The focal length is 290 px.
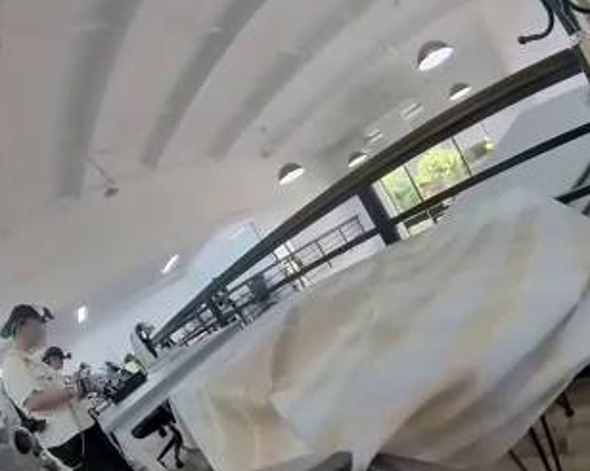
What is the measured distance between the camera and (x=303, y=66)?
180.93 inches

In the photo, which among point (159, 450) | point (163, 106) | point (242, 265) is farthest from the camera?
point (163, 106)

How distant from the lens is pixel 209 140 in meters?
5.209

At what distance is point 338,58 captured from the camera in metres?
4.661

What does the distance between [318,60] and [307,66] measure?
0.204 metres

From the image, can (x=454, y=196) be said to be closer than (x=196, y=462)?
Yes

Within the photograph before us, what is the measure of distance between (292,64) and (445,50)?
2226mm

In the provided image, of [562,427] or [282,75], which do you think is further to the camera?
[282,75]

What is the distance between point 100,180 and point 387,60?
5.022 meters

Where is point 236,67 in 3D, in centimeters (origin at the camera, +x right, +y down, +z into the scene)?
(-86.9, -238.3, 412.9)

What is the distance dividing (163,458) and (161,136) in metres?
4.316

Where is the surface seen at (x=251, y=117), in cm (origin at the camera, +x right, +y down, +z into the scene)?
(-77.5, -205.8, 522.4)

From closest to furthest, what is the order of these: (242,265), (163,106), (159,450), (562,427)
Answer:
(562,427) → (242,265) → (159,450) → (163,106)

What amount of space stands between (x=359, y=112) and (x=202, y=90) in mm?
3224

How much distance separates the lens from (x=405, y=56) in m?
4.908

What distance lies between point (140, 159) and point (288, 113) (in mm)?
2629

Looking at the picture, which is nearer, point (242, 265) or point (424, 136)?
point (424, 136)

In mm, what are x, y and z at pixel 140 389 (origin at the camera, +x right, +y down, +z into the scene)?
(-872, 774, 1380)

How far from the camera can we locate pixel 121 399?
1.505m

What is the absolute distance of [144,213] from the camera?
4853 millimetres

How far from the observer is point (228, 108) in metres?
4.773

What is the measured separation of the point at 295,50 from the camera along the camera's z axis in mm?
4270

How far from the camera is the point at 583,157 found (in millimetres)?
1490
